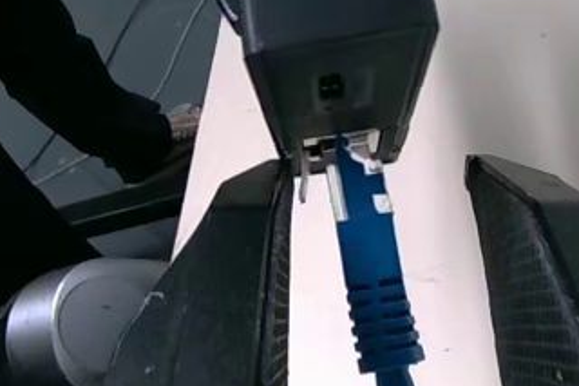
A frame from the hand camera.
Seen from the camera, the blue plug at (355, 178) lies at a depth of 4.2 in.
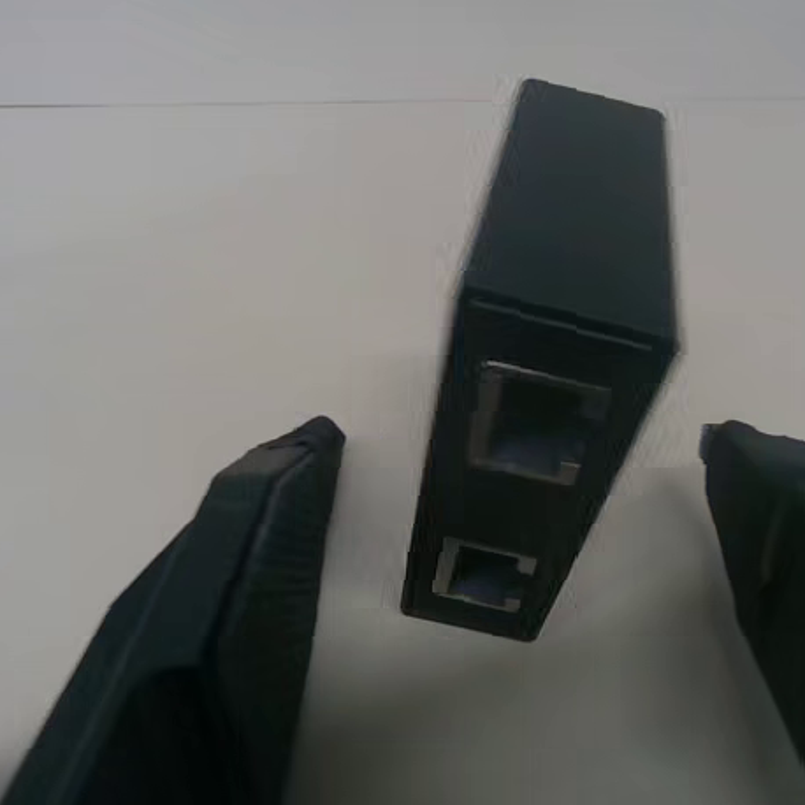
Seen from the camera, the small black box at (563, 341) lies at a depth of 2.4 in.
